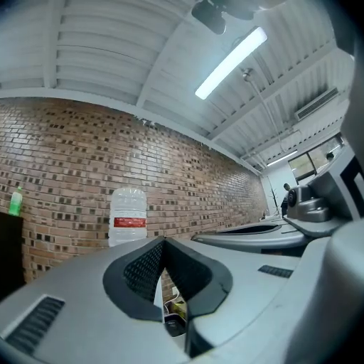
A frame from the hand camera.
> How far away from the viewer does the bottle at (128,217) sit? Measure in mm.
approx. 544 mm
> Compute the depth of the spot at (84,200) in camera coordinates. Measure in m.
approx. 0.633 m
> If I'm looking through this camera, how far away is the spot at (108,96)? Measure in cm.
approx. 113.9 cm
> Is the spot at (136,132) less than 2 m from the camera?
yep
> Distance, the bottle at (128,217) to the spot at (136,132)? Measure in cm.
approx. 124.4 cm
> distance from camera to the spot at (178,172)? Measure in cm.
approx. 145.9 cm
